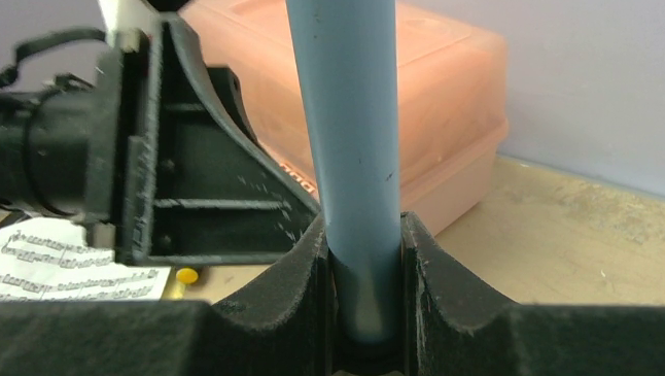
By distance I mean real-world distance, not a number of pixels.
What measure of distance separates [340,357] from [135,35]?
5.94 inches

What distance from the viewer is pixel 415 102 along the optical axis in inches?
13.63

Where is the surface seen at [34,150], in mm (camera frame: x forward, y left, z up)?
(192, 121, 15)

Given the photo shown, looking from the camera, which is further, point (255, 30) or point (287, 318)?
point (255, 30)

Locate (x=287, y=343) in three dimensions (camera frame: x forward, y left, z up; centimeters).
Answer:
(6.4, 0.6, -2.2)

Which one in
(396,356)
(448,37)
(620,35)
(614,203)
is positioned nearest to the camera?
(396,356)

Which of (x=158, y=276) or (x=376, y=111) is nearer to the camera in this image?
(x=376, y=111)

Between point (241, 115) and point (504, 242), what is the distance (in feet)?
1.168

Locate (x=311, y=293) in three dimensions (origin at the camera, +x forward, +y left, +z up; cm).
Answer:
(8.8, 0.4, -2.0)

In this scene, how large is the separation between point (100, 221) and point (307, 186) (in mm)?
262

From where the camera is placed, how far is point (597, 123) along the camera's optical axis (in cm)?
51.8

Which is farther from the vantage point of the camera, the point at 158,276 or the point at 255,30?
the point at 158,276

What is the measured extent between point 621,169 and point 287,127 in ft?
1.378

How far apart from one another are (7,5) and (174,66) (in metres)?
0.699

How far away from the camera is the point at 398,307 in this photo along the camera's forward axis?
113mm

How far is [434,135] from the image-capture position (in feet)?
1.238

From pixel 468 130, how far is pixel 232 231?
290mm

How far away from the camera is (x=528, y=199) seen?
0.525 metres

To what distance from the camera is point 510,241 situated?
18.87 inches

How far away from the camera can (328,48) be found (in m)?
0.075

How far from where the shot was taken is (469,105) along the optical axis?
15.47 inches

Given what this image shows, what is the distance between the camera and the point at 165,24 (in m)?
0.181

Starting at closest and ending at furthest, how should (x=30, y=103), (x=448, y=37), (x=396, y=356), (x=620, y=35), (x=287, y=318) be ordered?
(x=287, y=318) < (x=396, y=356) < (x=30, y=103) < (x=448, y=37) < (x=620, y=35)
